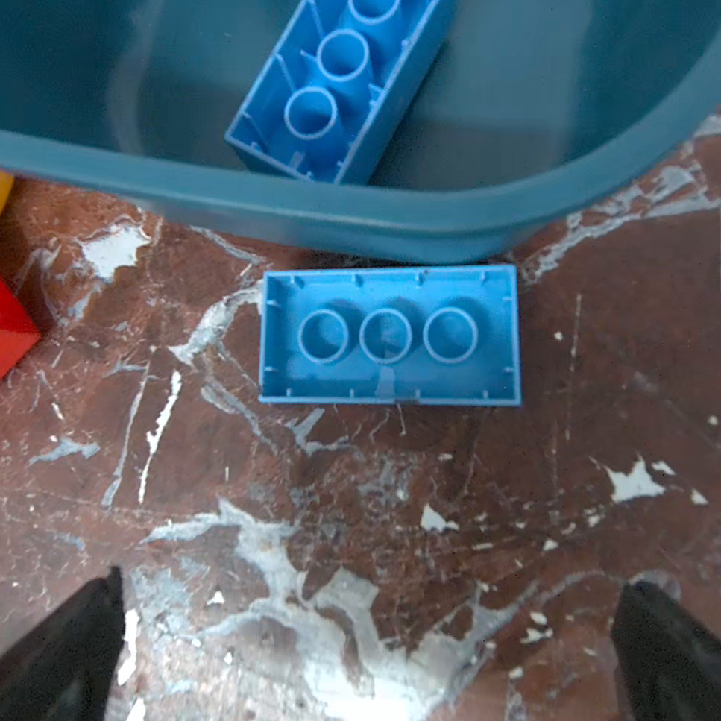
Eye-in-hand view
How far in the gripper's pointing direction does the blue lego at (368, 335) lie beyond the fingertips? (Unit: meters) 0.052
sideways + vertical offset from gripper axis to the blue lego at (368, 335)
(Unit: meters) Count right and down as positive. 0.003, -0.025
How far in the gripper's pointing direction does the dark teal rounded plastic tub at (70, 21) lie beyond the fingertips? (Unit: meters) 0.098
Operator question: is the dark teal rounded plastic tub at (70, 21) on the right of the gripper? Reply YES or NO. NO
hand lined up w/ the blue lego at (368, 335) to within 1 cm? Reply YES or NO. NO
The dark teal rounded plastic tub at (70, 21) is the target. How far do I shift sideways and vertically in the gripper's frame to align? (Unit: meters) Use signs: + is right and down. -0.078, -0.093
